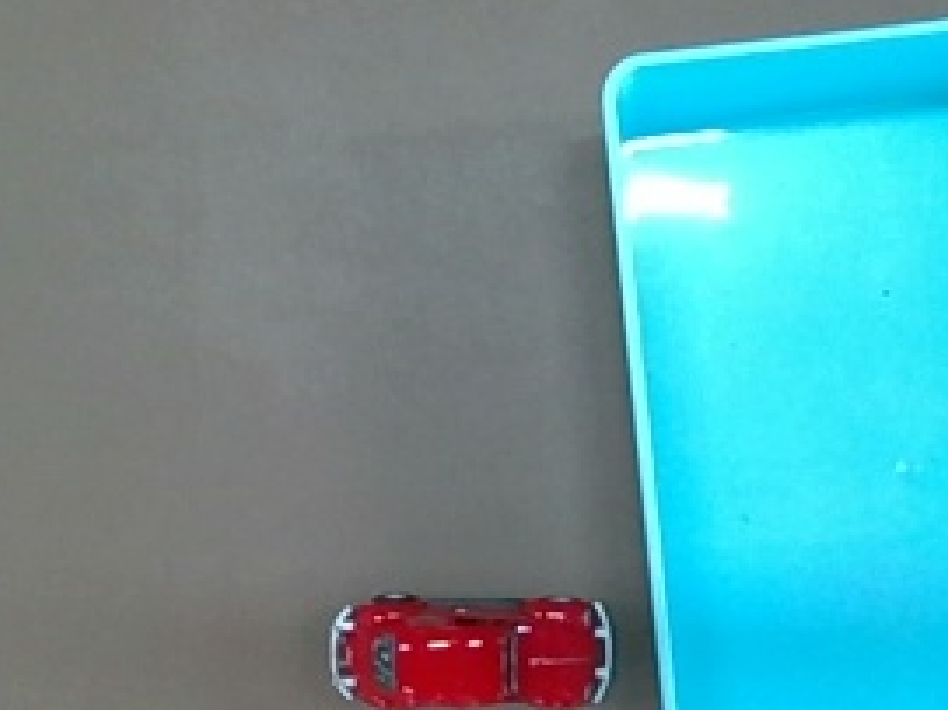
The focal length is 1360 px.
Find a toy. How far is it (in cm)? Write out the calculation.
Location: (474, 652)
Endpoints: (330, 652), (610, 652)
Apparent span = 610 - 330 = 280 px
Actual span: about 11.5 cm
Distance = focal length * actual span / apparent span = 1360 * 11.5 / 280 = 55.9 cm
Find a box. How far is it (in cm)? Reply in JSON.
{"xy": [911, 473], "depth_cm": 56.3}
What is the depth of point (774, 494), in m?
0.566
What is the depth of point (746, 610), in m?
0.572
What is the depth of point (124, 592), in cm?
57.8
